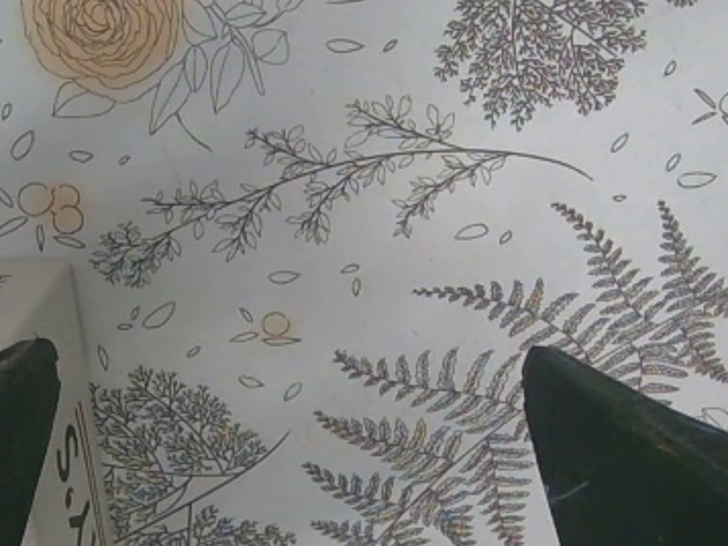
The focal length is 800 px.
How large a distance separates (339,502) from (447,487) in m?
0.033

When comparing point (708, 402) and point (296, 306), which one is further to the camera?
point (708, 402)

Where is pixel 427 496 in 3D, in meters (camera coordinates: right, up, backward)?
(0.019, -0.067, -0.244)

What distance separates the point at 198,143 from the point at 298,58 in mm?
33

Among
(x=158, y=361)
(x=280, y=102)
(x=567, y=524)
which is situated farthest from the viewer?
(x=158, y=361)

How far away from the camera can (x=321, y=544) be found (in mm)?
248

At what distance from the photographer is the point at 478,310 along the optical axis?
0.224 m

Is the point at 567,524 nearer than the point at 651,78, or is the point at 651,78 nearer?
the point at 567,524

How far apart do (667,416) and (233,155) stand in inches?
5.08

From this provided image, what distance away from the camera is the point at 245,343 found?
0.222 metres

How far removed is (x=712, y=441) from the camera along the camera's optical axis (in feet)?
0.333

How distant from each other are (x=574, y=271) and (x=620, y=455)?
0.118 meters

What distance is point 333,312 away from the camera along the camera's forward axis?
0.221m

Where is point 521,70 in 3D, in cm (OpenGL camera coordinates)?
(3.9, 5.0, -20.2)

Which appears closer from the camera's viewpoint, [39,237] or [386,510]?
[39,237]

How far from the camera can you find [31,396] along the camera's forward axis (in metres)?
0.133

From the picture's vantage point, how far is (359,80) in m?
0.200

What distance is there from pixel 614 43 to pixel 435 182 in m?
0.055

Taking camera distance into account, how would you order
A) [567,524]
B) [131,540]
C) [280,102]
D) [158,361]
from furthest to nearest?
[131,540]
[158,361]
[280,102]
[567,524]

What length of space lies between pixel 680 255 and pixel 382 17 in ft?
0.339

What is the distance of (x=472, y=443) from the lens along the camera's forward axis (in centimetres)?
23.9

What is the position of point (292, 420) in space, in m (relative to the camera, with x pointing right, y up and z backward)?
(-0.021, -0.043, -0.232)

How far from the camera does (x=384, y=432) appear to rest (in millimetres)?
235
